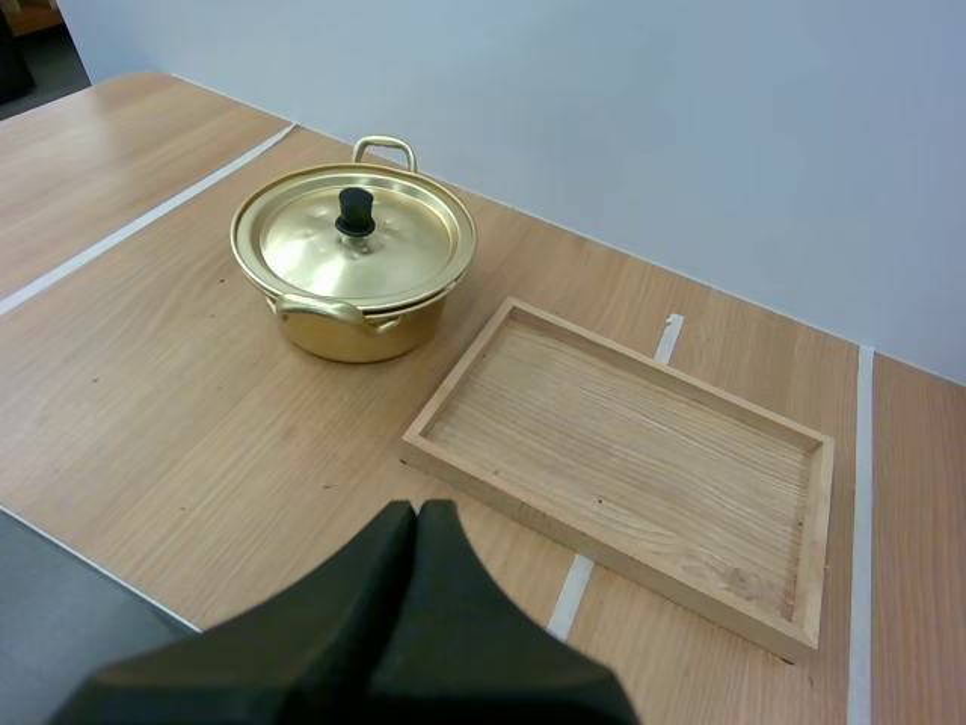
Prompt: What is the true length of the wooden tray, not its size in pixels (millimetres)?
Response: Roughly 259mm.

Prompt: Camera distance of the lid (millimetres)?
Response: Roughly 408mm.

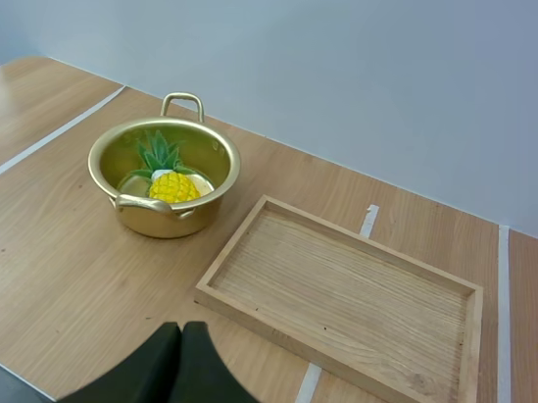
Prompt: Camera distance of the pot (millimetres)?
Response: Roughly 480mm.

